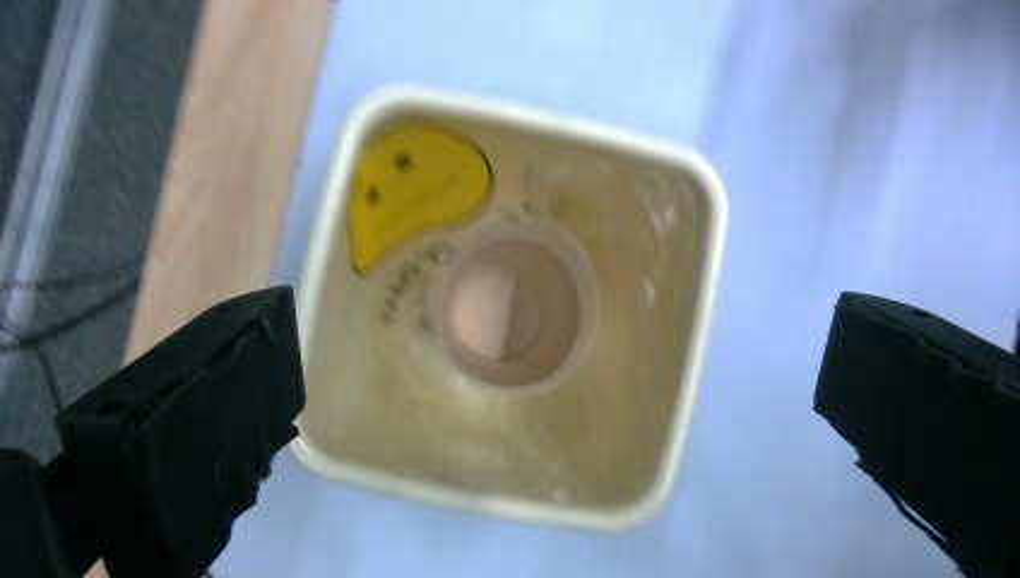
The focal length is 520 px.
farther from viewpoint the bin vs the yellow smiley sticker:
yellow smiley sticker
the yellow smiley sticker near [414, 191] distance from the cup near [511, 316] (cm):
12.2
the cup camera range (cm):
34.1
true width of the bin (cm):
15.7
